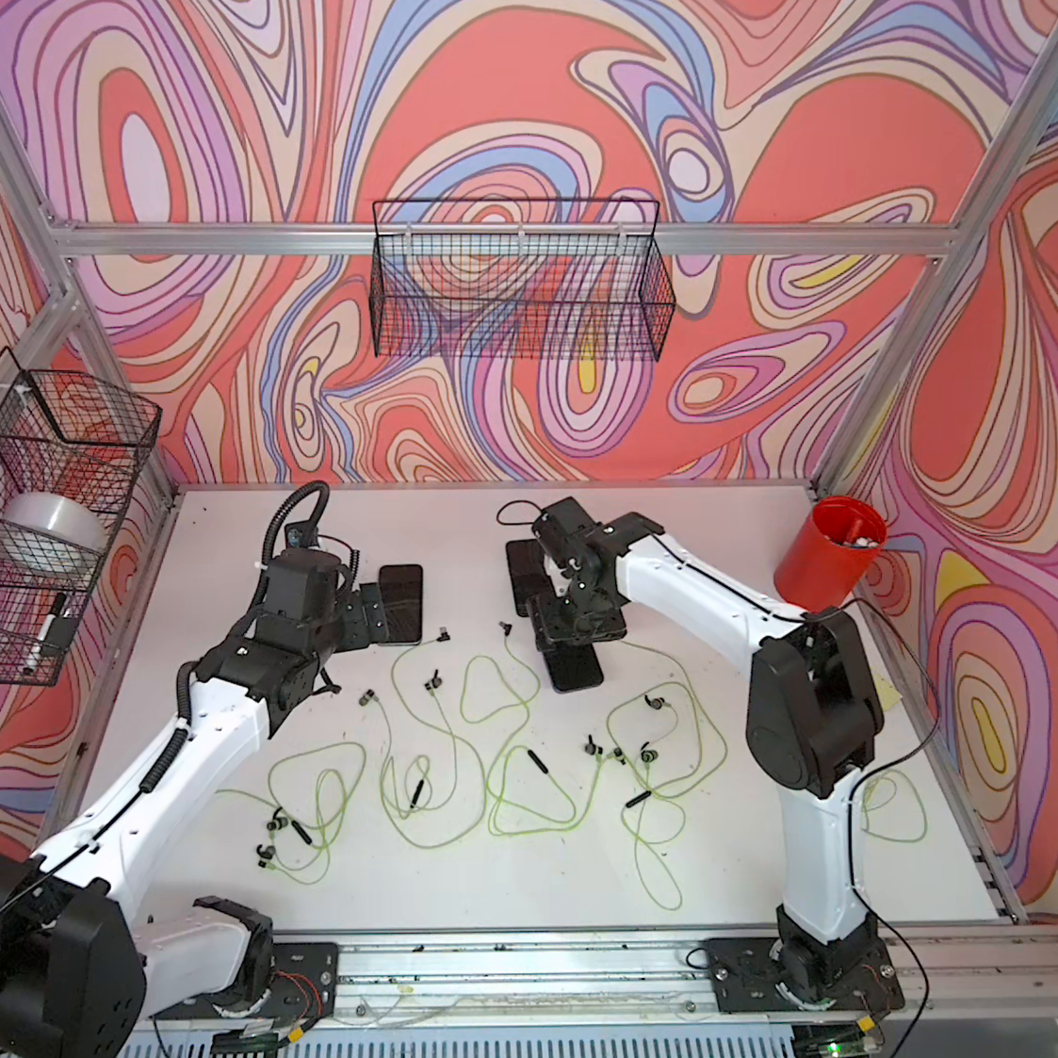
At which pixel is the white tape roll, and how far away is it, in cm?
(47, 528), 74.3 cm
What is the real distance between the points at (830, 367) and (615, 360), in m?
0.34
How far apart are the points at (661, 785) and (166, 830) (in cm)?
63.6
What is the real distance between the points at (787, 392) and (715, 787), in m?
0.65
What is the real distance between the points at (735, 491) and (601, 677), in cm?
53.7
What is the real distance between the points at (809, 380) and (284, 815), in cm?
102.0
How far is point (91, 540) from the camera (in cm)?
73.2
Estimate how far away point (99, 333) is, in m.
1.00
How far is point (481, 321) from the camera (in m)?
1.03
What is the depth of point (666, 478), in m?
1.27
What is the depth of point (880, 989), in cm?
73.9
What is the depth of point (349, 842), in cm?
85.1
